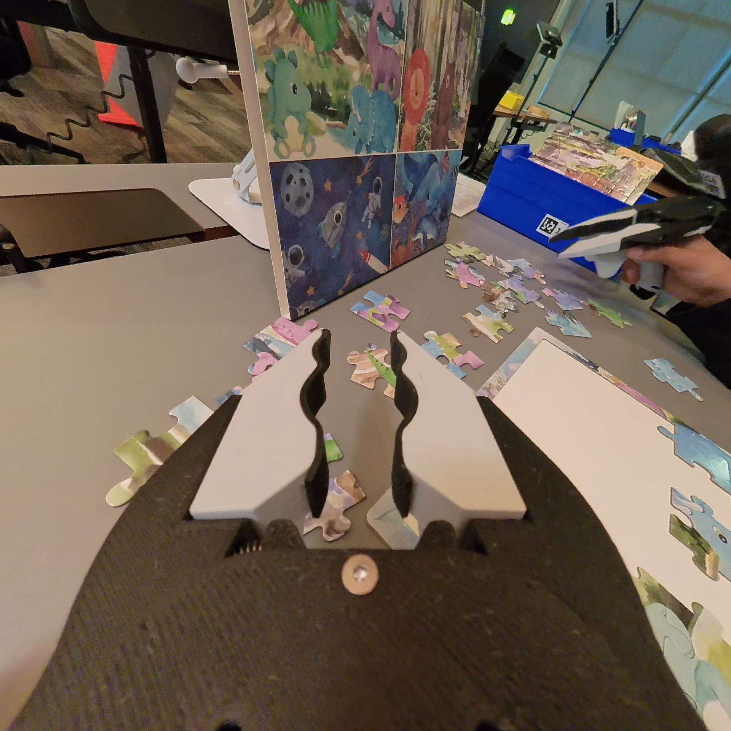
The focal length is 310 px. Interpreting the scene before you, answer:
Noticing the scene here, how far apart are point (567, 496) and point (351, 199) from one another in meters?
0.259

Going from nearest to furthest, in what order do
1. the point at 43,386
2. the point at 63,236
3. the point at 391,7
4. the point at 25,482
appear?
the point at 25,482, the point at 43,386, the point at 391,7, the point at 63,236

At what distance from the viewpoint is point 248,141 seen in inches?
100.78

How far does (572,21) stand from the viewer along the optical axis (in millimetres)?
4580

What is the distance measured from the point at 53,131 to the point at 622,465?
2976mm

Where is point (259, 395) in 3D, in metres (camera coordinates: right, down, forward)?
(-0.033, 0.009, 0.094)

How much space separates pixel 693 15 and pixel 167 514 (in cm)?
746.4

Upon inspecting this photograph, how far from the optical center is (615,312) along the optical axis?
1.436 ft

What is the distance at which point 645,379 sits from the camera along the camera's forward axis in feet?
1.108

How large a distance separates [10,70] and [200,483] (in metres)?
2.193

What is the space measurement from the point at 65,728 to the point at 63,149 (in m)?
2.313

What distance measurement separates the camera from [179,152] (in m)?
2.077

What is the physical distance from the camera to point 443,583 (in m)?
0.049

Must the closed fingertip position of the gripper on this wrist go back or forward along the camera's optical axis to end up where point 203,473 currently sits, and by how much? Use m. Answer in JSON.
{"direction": "back", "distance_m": 0.082}

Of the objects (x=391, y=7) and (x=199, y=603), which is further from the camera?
(x=391, y=7)

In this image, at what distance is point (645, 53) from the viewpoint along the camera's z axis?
14.337 ft

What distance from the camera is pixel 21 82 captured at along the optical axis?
215.8 centimetres

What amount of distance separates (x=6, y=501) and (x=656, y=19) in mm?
7511

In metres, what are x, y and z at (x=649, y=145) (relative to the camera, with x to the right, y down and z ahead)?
(1.605, -1.244, 1.735)

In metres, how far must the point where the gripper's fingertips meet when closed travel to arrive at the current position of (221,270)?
0.191

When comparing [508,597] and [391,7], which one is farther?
[391,7]

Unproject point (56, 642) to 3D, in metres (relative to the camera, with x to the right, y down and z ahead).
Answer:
(-0.112, 0.101, 0.111)

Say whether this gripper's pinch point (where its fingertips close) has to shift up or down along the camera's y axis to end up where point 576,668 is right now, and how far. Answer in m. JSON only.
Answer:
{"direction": "down", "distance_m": 0.055}

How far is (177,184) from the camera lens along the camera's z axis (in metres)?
0.356

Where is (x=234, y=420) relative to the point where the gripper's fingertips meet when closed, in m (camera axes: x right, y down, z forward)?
(-0.036, 0.030, -0.067)

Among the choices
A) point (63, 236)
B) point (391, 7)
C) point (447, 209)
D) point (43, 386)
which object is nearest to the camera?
point (43, 386)

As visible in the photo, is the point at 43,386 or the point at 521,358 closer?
the point at 43,386
